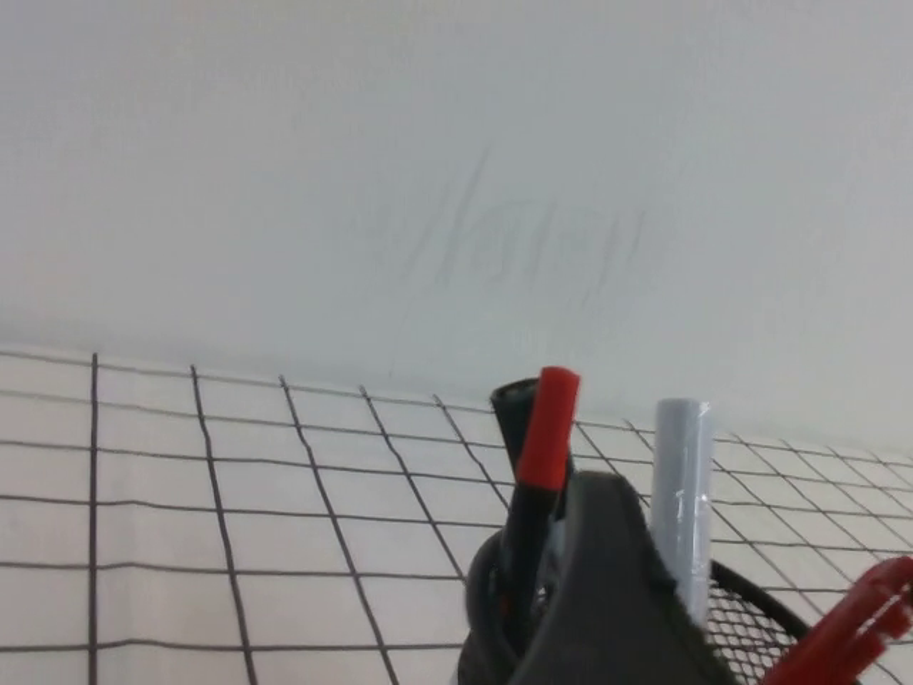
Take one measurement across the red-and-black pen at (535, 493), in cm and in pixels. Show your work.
Physical size ≈ 5.7 cm
Opposite edges: (505, 637), (562, 369)
Apparent size = √((562 − 505)² + (637 − 369)²) = 274 px
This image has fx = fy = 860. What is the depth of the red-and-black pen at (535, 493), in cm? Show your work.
Distance = focal length × physical size / apparent size = 860 × 5.7 / 274 = 17.9 cm
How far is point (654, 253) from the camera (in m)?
0.537
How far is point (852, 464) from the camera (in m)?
0.647
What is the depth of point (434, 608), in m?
0.344
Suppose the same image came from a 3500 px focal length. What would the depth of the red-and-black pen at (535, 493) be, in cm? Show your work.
Distance = focal length × physical size / apparent size = 3500 × 5.7 / 274 = 72.8 cm
